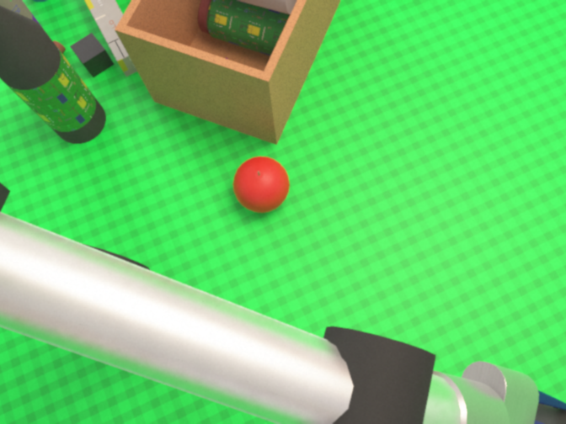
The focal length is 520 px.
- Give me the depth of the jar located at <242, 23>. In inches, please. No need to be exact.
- 29 in.
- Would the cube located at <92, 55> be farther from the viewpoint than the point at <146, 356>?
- Yes.
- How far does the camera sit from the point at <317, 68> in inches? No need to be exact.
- 31 in.
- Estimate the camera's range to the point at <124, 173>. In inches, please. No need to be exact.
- 30 in.
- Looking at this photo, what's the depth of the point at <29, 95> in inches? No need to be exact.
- 25 in.
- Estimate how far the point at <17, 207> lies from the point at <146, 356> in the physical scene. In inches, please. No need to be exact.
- 21 in.
